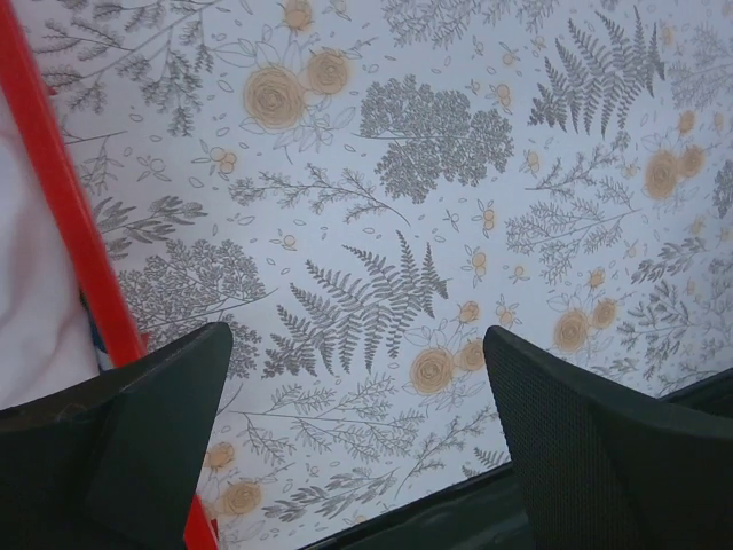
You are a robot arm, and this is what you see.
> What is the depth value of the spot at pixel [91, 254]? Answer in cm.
Approximately 20.6 cm
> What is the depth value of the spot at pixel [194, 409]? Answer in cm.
Approximately 12.0 cm
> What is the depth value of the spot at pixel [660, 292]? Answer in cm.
Approximately 44.8 cm
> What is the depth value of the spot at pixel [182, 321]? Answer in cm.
Approximately 29.5 cm
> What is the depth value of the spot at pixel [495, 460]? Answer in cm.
Approximately 41.0 cm
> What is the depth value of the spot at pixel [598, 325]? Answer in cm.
Approximately 42.6 cm
